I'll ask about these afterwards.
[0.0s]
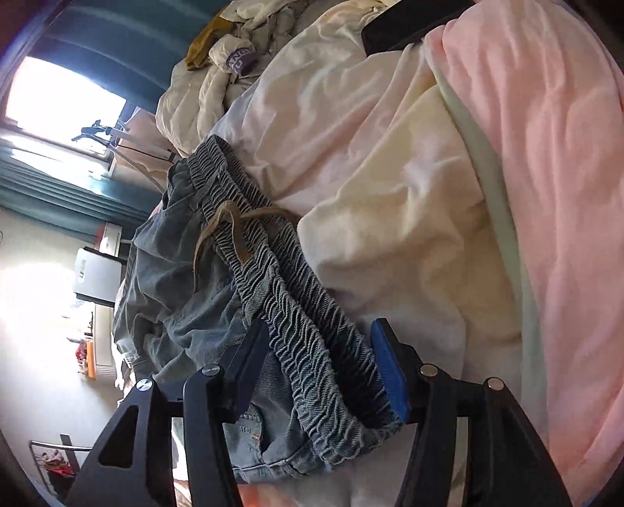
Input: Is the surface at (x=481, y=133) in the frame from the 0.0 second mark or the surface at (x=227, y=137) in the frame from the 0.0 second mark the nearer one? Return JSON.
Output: {"estimate": "surface at (x=481, y=133) in the frame from the 0.0 second mark"}
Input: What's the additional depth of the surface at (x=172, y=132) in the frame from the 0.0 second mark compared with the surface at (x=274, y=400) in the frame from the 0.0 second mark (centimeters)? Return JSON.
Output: {"estimate_cm": 56.0}
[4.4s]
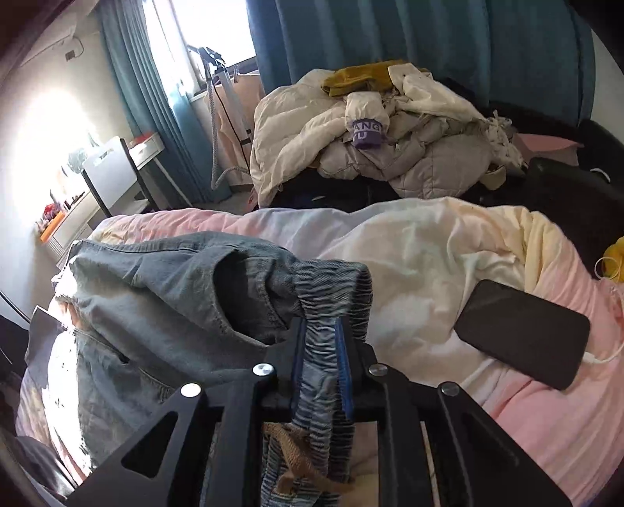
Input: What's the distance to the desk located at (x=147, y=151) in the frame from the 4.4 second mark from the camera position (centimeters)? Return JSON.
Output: {"estimate_cm": 125.4}
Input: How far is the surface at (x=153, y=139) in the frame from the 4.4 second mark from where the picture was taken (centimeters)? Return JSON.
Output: {"estimate_cm": 127.7}
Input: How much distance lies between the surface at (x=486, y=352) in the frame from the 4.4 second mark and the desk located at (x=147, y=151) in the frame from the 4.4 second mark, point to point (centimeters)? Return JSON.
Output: {"estimate_cm": 197.0}
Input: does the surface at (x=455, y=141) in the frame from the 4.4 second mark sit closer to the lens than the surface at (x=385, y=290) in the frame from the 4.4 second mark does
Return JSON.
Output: {"estimate": false}
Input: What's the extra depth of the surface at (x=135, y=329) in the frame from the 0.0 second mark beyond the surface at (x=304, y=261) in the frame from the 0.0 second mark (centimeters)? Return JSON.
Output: {"estimate_cm": 18.3}
